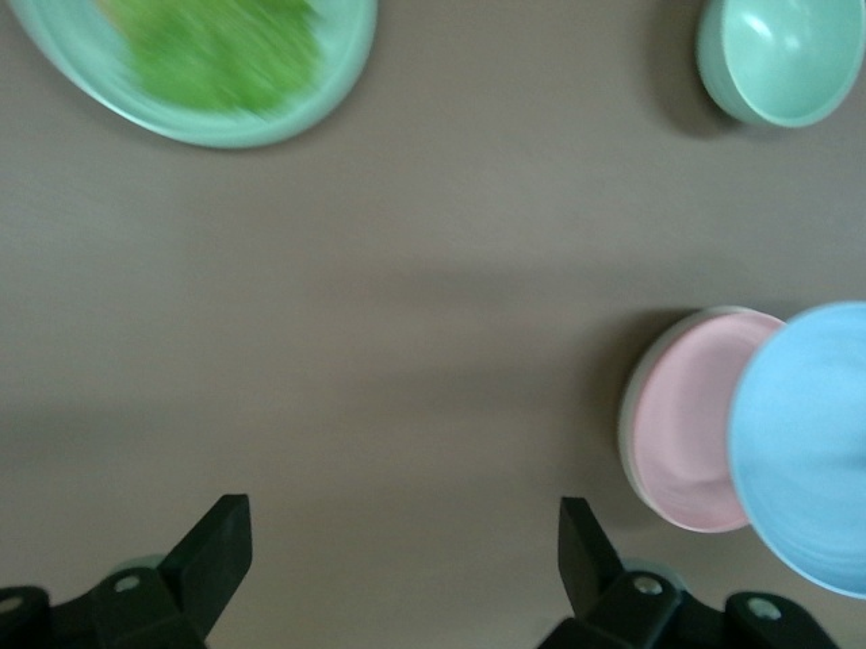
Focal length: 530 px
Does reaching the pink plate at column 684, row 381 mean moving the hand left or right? right
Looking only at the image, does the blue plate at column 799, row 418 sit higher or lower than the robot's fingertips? higher
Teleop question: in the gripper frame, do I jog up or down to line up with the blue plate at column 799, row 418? down
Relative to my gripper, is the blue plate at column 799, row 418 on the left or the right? right
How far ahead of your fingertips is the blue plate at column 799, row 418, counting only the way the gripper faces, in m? about 0.269 m
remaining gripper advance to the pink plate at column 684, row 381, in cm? about 27.6 cm
